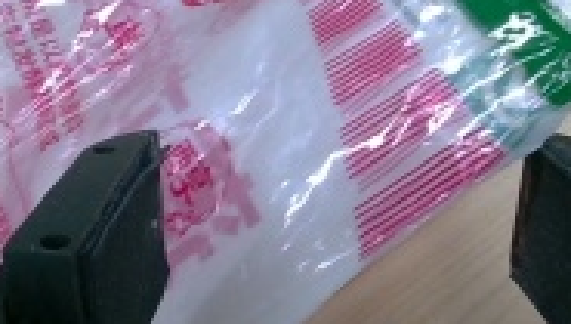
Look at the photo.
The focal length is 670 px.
[INFO] the surface at column 270, row 118 compared to the surface at column 158, row 270, nearer: the surface at column 158, row 270
[INFO] the surface at column 365, row 84 depth (from camera): 12.0 centimetres
[INFO] farther from camera (the surface at column 155, row 171 vs the surface at column 186, row 109): the surface at column 186, row 109
[INFO] dist the surface at column 476, row 7 to the surface at column 217, row 112: 5.1 centimetres
[INFO] viewer distance to the surface at column 476, row 7: 12.0 centimetres
